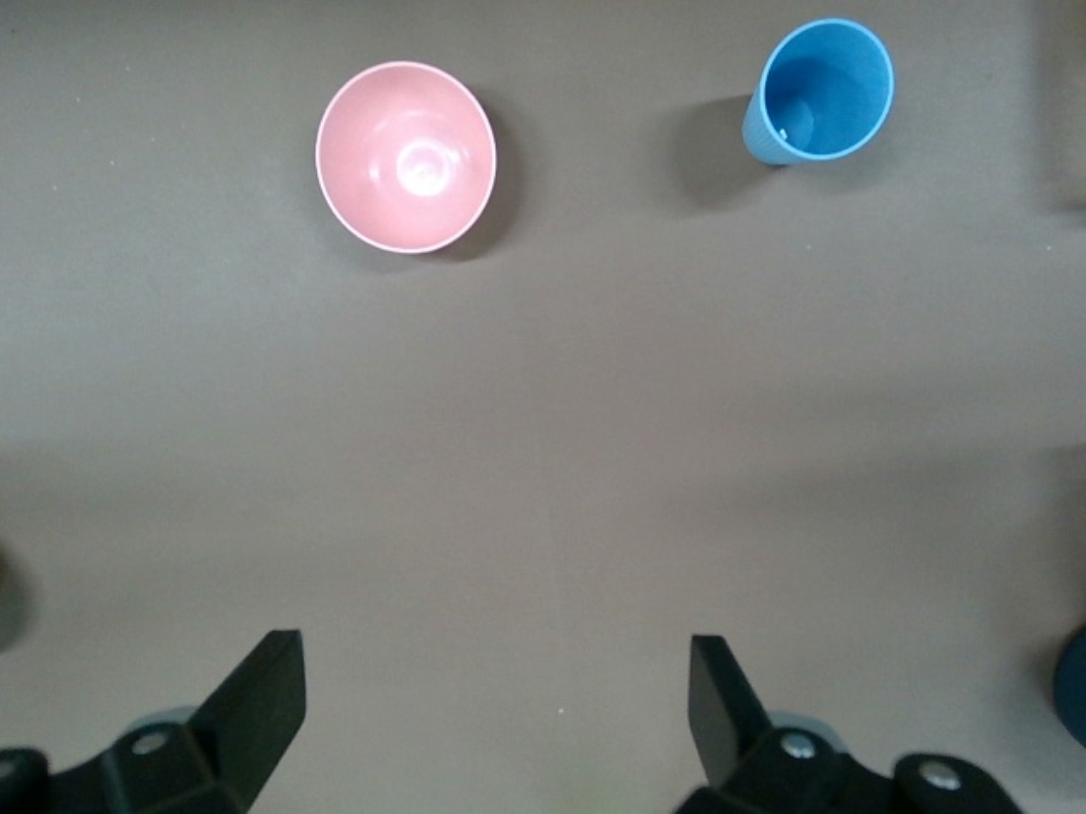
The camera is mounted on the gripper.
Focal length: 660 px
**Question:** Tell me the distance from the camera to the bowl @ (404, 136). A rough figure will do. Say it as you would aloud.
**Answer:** fifty-two centimetres

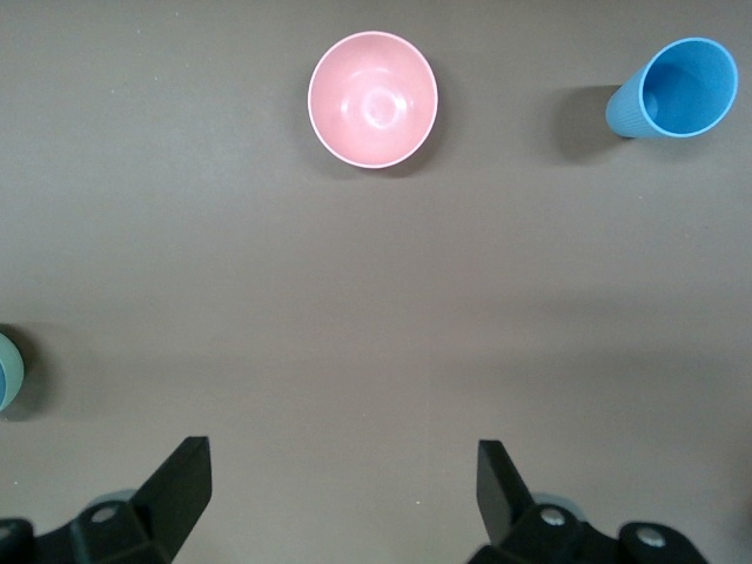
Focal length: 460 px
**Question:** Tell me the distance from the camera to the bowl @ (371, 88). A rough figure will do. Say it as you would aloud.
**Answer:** fifty-one centimetres

